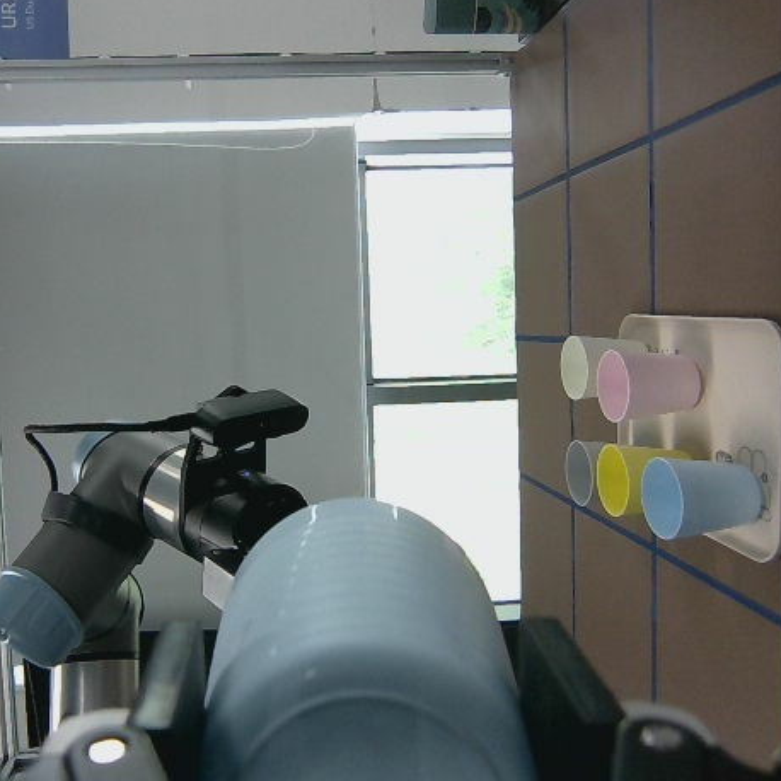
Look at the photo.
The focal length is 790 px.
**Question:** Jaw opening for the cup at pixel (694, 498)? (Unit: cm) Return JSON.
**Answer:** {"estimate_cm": 6.5}

